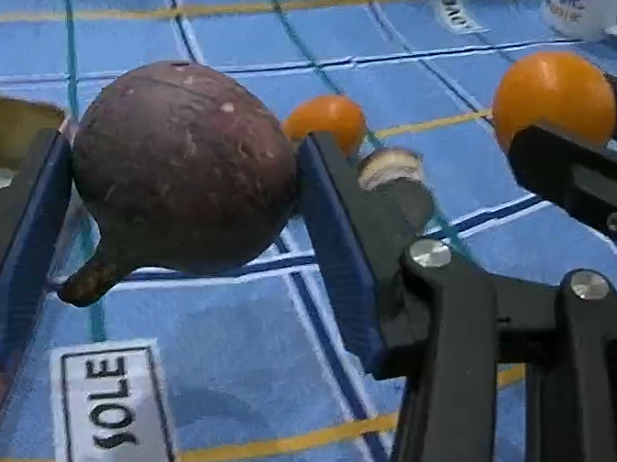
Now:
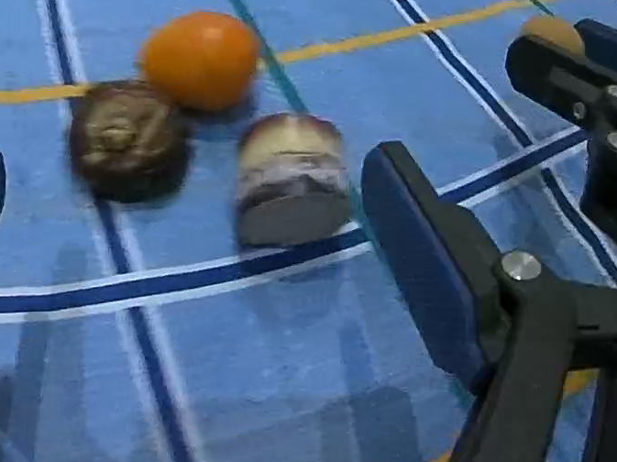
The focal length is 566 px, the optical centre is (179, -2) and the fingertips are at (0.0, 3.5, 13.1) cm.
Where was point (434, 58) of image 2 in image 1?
[486, 134]
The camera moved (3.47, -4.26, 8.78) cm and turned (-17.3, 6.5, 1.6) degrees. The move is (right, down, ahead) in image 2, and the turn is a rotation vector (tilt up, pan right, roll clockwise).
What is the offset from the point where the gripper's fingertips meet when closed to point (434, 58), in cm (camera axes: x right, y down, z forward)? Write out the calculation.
In image 1: (486, 134)
Lens distortion: too large to triangulate
Depth by eye ≈ 21.8 cm
Right of the camera ≈ 10.6 cm
Down from the camera ≈ 2.5 cm
Offset = (right, down, depth) - fingertips = (10.6, 2.5, 21.8) - (0.0, 3.5, 13.1) = (10.6, -1.0, 8.7) cm
Between the fingers? no
